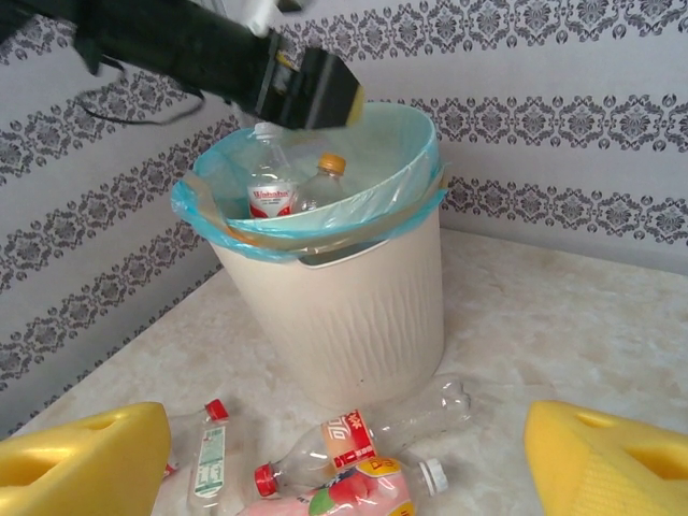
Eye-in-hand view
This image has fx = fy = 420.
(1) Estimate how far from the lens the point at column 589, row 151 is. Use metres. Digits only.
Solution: 0.566
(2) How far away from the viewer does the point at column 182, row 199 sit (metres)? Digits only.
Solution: 0.387
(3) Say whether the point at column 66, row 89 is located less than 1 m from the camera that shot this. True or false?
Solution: True
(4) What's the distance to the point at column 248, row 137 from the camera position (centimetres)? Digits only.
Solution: 51.6
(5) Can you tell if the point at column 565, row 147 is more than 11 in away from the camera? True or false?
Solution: True
